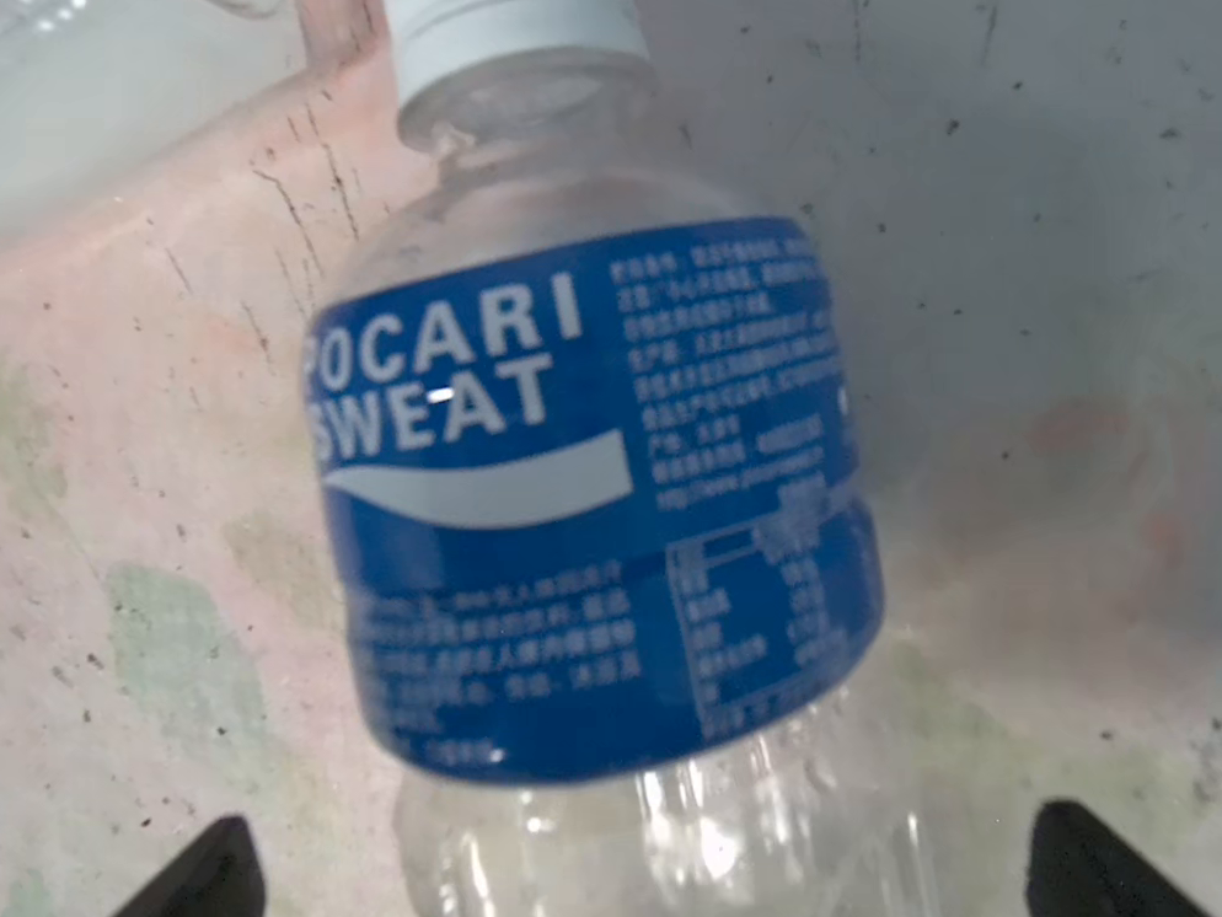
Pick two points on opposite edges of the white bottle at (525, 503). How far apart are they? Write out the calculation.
Real size ≈ 5.5 cm
Opposite edges: (332, 539), (852, 444)
Size in pixels = √((852 - 332)² + (539 - 444)²) = 529 px
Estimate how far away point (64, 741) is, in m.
0.179
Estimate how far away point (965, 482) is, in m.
0.125
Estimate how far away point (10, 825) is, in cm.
18.5
